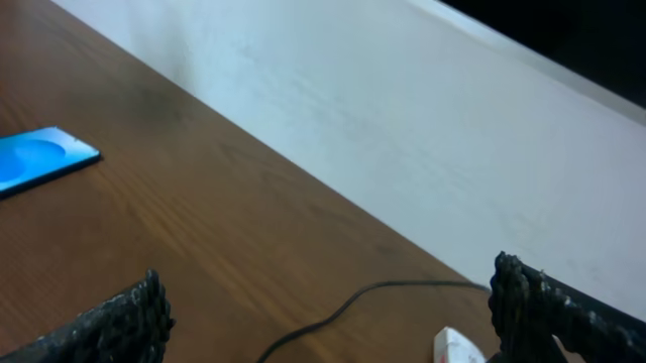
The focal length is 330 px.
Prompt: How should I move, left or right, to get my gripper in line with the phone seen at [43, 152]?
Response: left

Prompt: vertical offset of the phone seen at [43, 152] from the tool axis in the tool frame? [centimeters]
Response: down 5.3 centimeters

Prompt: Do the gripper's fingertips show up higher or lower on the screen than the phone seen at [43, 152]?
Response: lower

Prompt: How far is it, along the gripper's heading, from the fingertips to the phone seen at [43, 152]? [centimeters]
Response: 27.2 centimeters

